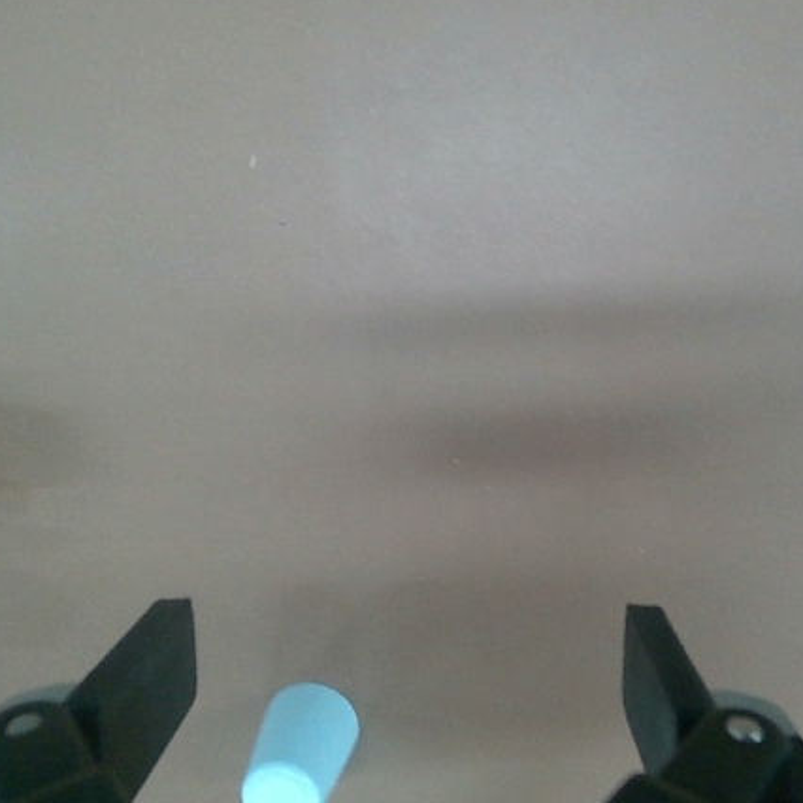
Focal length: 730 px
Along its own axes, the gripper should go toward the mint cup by 10 cm to the left and 26 cm down.
